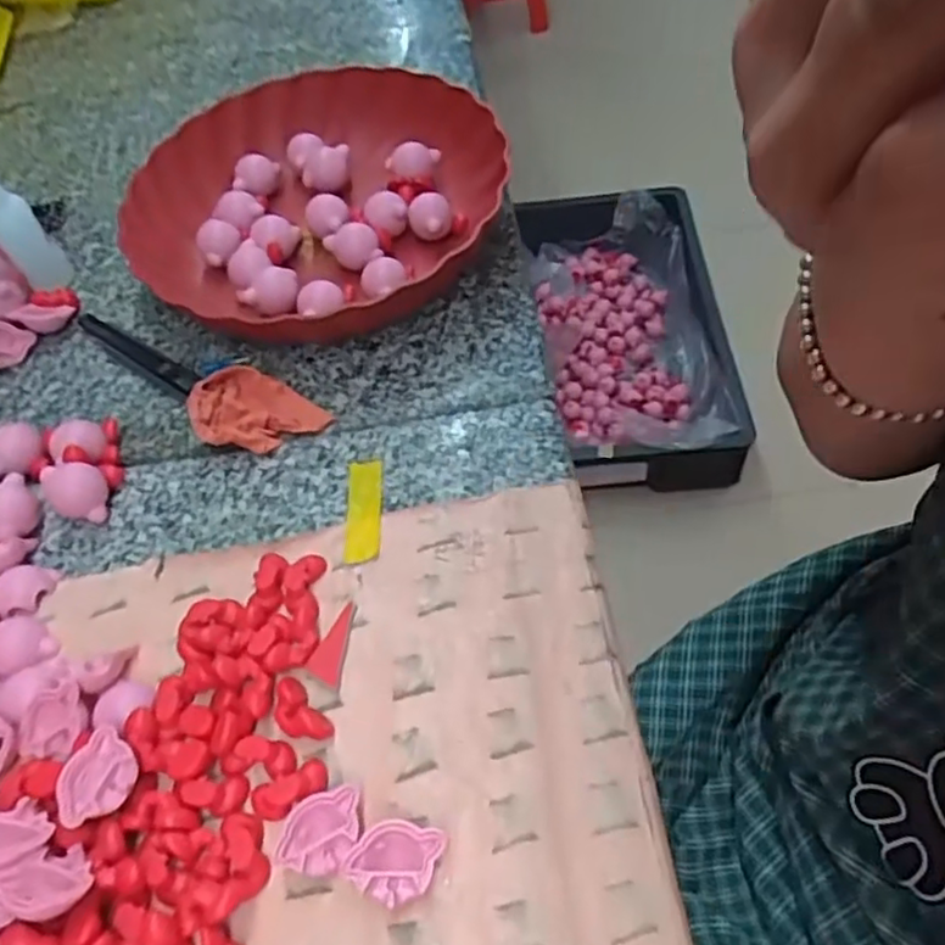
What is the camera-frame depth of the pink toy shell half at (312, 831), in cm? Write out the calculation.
Edges: (319, 793), (319, 877)
True size parallel to the image plane ≈ 3.3 cm
Size in pixels = 877 - 793 = 84 px
Focal length ≈ 780 px
Distance = focal length * true size / size in pixels = 780 * 3.3 / 84 = 30.6 cm
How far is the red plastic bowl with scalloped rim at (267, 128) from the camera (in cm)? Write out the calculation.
Edges: (122, 201), (504, 201)
True size parallel to the image plane ≈ 25.4 cm
Size in pixels = 504 - 122 = 382 px
Distance = focal length * true size / size in pixels = 780 * 25.4 / 382 = 51.9 cm
